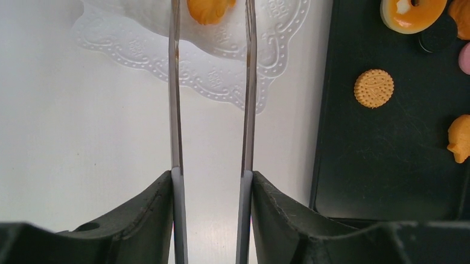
If someone wants the gripper to touch the orange doughnut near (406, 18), which way, right or left, should they move it in the camera's view? Answer: Right.
Turning the photo 90 degrees so its right edge becomes the bottom, would the orange doughnut be below or above the gripper? Answer: Below.
